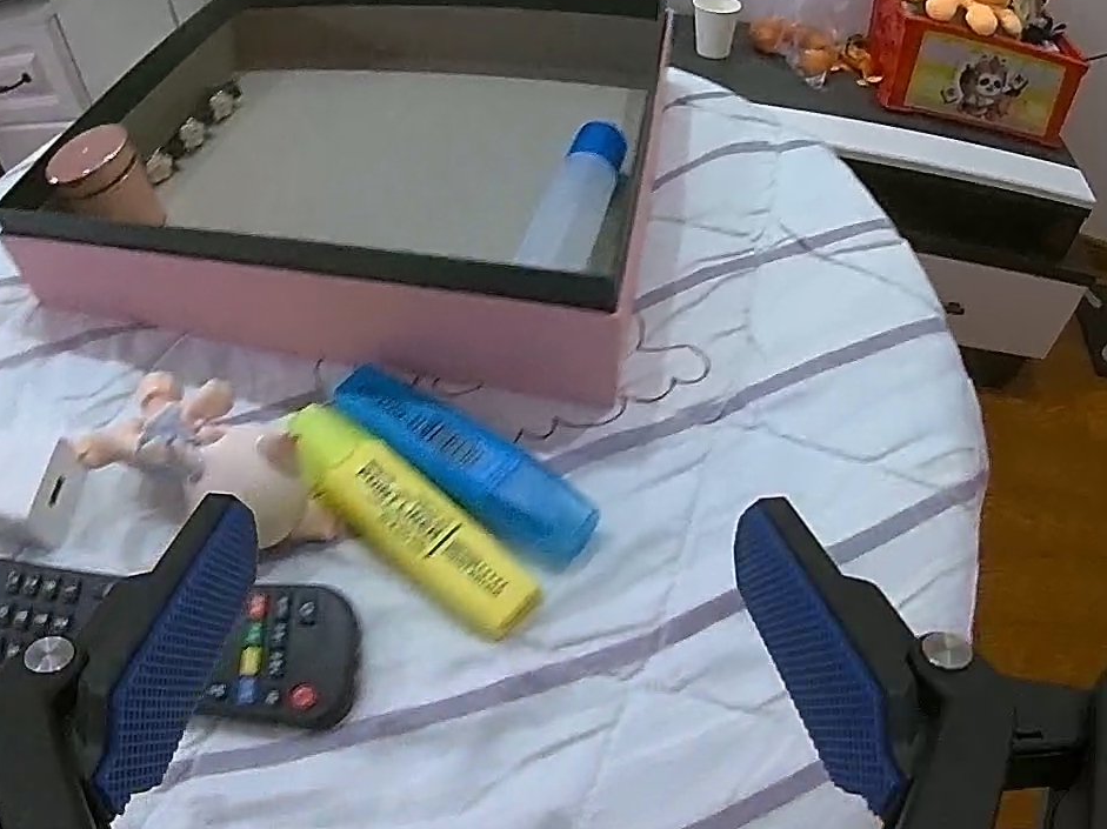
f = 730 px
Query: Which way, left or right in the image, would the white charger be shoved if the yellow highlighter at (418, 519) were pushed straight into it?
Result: left
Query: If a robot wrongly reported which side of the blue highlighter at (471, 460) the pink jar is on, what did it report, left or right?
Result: right
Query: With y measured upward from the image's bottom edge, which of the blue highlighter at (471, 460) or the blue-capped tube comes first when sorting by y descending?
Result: the blue-capped tube
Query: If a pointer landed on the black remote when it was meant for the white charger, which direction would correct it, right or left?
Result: left
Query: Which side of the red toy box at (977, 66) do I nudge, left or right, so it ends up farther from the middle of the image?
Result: left
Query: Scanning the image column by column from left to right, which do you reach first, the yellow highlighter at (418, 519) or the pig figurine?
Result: the pig figurine
